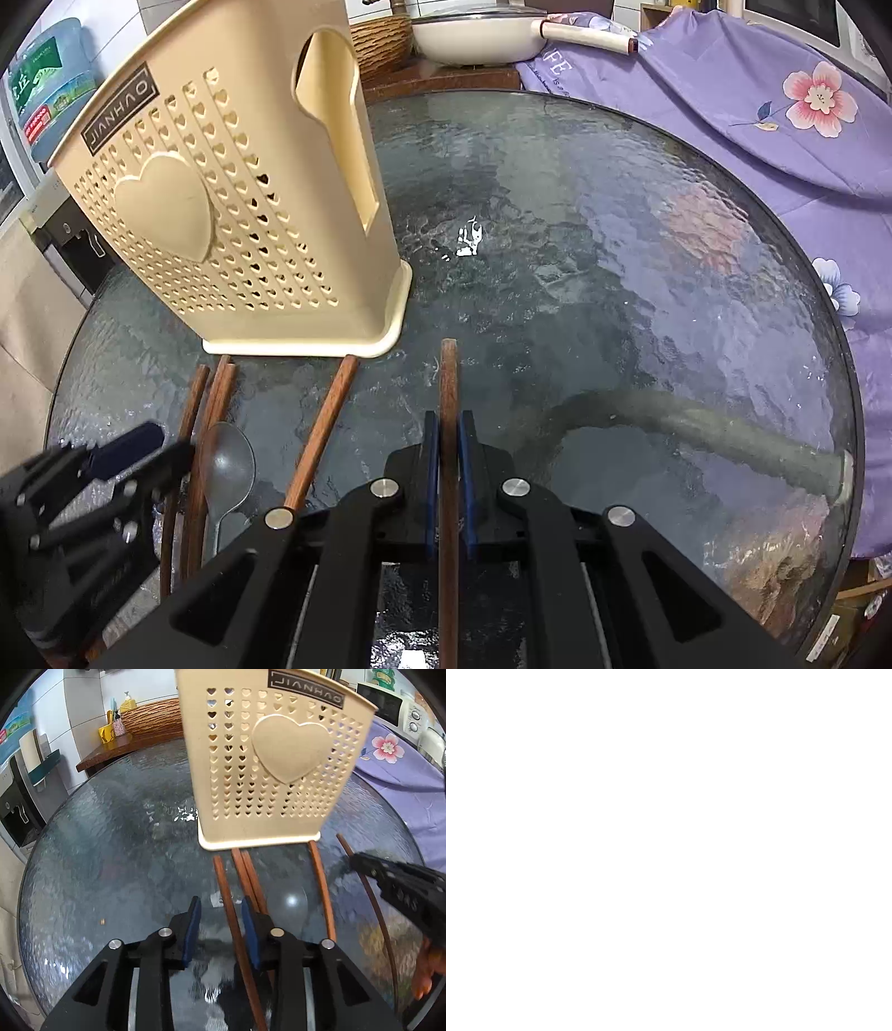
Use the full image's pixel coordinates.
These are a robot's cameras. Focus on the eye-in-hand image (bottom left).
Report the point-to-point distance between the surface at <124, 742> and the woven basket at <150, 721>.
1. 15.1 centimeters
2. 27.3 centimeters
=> 1.
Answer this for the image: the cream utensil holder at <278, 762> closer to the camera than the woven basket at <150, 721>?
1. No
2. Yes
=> 2.
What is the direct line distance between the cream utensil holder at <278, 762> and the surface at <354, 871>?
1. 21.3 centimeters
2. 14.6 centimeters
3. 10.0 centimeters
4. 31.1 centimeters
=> 2.
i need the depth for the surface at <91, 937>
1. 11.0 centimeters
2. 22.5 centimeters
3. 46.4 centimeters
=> 1.
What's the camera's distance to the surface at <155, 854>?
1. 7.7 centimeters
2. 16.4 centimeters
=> 2.
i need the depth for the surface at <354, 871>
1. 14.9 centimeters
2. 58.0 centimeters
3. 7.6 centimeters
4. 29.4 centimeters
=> 1.
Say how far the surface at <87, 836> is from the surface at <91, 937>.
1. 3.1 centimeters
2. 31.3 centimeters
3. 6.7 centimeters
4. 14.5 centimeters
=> 4.
